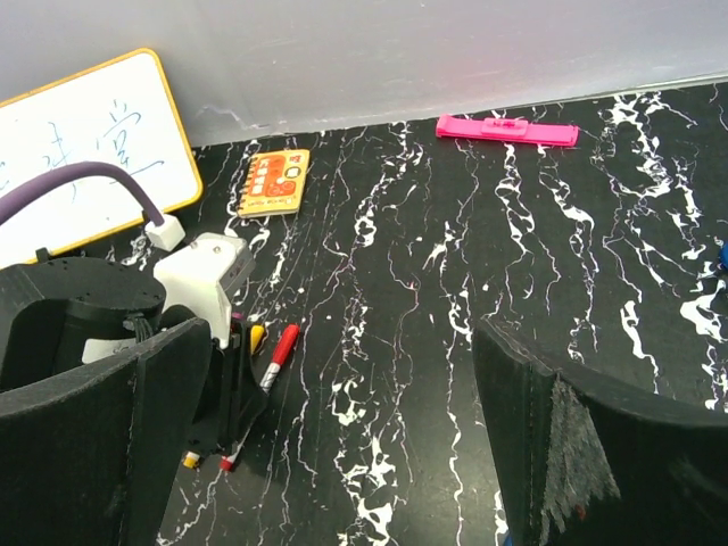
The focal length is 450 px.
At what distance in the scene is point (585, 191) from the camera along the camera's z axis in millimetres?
454

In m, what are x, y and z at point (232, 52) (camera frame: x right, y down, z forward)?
(-0.168, -0.285, 0.564)

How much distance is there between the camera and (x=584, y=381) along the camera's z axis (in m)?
0.089

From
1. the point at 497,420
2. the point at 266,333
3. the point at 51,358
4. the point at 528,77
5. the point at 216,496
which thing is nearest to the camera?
the point at 497,420

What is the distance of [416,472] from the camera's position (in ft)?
1.148

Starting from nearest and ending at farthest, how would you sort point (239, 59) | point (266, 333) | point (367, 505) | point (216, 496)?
point (367, 505) → point (216, 496) → point (266, 333) → point (239, 59)

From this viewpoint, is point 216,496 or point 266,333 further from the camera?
point 266,333

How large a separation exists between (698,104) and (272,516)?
23.28 inches

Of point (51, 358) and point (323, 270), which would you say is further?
point (323, 270)

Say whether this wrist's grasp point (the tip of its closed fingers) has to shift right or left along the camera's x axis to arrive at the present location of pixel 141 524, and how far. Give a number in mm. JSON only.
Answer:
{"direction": "left", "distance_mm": 42}

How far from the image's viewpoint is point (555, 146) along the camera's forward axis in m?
0.497

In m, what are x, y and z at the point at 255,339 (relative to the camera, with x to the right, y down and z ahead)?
(-0.109, 0.062, 0.444)

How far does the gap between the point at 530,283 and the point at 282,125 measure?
0.416 metres

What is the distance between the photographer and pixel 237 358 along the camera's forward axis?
1.055ft

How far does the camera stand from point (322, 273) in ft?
1.571

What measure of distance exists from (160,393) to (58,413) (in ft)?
0.123

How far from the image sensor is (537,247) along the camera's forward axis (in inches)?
17.03

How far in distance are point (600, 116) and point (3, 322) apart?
1.850 feet

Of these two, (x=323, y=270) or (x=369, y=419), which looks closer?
(x=369, y=419)

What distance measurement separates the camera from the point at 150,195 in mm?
561

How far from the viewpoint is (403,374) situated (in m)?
0.396

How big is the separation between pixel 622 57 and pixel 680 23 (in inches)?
2.21

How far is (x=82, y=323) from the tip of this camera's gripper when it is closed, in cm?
13.1

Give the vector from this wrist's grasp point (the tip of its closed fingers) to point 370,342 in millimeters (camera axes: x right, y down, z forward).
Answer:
(13, 45, 272)

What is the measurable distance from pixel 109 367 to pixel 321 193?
467mm

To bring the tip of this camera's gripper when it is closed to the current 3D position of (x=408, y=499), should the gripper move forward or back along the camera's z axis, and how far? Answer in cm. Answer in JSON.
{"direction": "forward", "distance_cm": 19.1}

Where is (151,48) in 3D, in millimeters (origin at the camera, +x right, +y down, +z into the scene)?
(-276, -296, 573)
